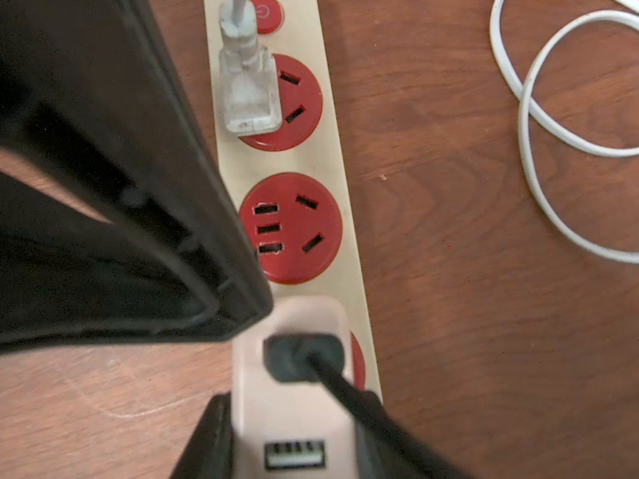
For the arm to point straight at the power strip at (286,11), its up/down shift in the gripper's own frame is 7.5 centimetres up.
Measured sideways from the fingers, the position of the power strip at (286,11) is 0.6 centimetres to the left.
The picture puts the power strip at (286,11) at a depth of 16.2 centimetres.
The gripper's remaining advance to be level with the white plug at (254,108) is 7.4 centimetres.
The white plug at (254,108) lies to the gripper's left.
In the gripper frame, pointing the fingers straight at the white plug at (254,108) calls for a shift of 1.6 centimetres to the left and 4.8 centimetres up.
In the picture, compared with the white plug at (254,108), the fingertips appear lower.
